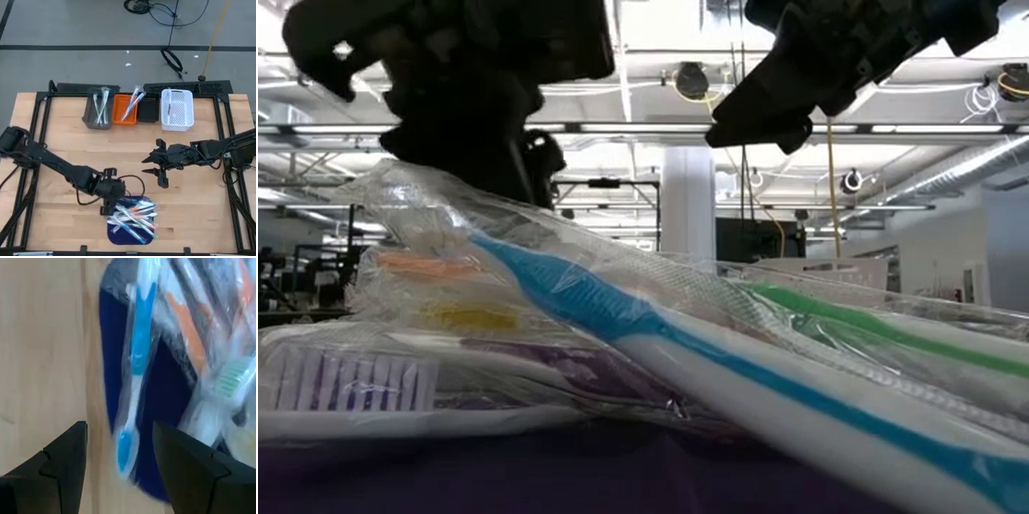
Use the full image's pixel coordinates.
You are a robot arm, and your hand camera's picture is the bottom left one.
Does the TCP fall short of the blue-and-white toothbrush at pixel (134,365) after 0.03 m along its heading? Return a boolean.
true
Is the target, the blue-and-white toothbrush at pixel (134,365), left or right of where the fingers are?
right
